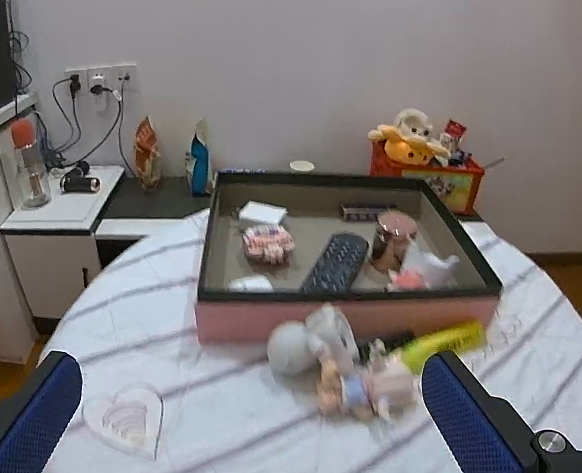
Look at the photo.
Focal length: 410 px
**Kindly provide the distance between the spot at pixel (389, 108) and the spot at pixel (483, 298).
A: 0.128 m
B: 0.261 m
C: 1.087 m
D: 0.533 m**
C

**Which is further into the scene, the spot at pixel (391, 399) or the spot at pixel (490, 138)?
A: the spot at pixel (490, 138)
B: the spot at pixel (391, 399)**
A

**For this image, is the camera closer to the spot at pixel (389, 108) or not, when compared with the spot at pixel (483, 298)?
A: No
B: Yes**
A

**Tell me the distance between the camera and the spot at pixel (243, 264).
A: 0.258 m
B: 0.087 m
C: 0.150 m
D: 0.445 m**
D

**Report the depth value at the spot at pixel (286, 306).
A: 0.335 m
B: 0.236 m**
A

